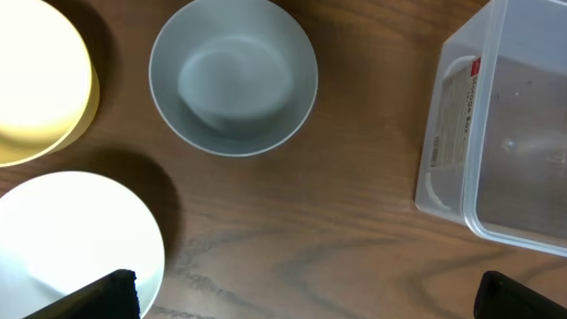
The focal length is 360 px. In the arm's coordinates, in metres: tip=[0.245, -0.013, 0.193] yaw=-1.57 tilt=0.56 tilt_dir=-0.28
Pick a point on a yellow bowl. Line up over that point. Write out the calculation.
Yellow bowl: pixel (23, 80)
Going straight down, the gripper lands at: (258, 224)
Gap right in the picture ≈ -0.185 m
Gap up in the picture ≈ 0.111 m
Picture right, in the arm's axes = (cos(yaw), sin(yaw)) = (cos(-1.57), sin(-1.57)) = (0.001, -1.000)
Picture up, in the arm's axes = (-sin(yaw), cos(yaw)) = (1.000, 0.001)
Move = gap right × picture right + gap up × picture up = -0.185 × (0.001, -1.000) + 0.111 × (1.000, 0.001) = (0.111, 0.185) m
Goal = tip + move = (0.245, -0.013) + (0.111, 0.185) = (0.356, 0.172) m
Length of the move = √(0.111² + 0.185²) = 0.216 m
Lined up to begin with (within 0.02 m)? 0.216 ≥ 0.02, so no
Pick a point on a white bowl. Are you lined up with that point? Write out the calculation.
White bowl: pixel (67, 229)
Going straight down, the gripper lands at: (258, 224)
Gap right in the picture ≈ -0.147 m
Gap up in the picture ≈ -0.004 m
Picture right, in the arm's axes = (cos(yaw), sin(yaw)) = (cos(-1.57), sin(-1.57)) = (0.001, -1.000)
Picture up, in the arm's axes = (-sin(yaw), cos(yaw)) = (1.000, 0.001)
Move = gap right × picture right + gap up × picture up = -0.147 × (0.001, -1.000) + (-0.004) × (1.000, 0.001) = (-0.004, 0.147) m
Goal = tip + move = (0.245, -0.013) + (-0.004, 0.147) = (0.241, 0.134) m
Length of the move = √((-0.004)² + 0.147²) = 0.147 m
Lined up (within 0.02 m)? 0.147 ≥ 0.02, so no
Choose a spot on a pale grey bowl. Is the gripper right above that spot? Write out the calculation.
Pale grey bowl: pixel (235, 71)
Going straight down, the gripper lands at: (258, 224)
Gap right in the picture ≈ -0.023 m
Gap up in the picture ≈ 0.128 m
Picture right, in the arm's axes = (cos(yaw), sin(yaw)) = (cos(-1.57), sin(-1.57)) = (0.001, -1.000)
Picture up, in the arm's axes = (-sin(yaw), cos(yaw)) = (1.000, 0.001)
Move = gap right × picture right + gap up × picture up = -0.023 × (0.001, -1.000) + 0.128 × (1.000, 0.001) = (0.128, 0.023) m
Goal = tip + move = (0.245, -0.013) + (0.128, 0.023) = (0.373, 0.010) m
Length of the move = √(0.128² + 0.023²) = 0.130 m
Lined up (within 0.02 m)? 0.130 ≥ 0.02, so no
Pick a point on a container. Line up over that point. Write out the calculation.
Container: pixel (519, 180)
Going straight down, the gripper lands at: (258, 224)
Gap right in the picture ≈ 0.245 m
Gap up in the picture ≈ 0.040 m
Picture right, in the arm's axes = (cos(yaw), sin(yaw)) = (cos(-1.57), sin(-1.57)) = (0.001, -1.000)
Picture up, in the arm's axes = (-sin(yaw), cos(yaw)) = (1.000, 0.001)
Move = gap right × picture right + gap up × picture up = 0.245 × (0.001, -1.000) + 0.040 × (1.000, 0.001) = (0.040, -0.245) m
Goal = tip + move = (0.245, -0.013) + (0.040, -0.245) = (0.285, -0.258) m
Length of the move = √(0.040² + (-0.245)²) = 0.248 m
Lined up to begin with (within 0.02 m)? 0.248 ≥ 0.02, so no
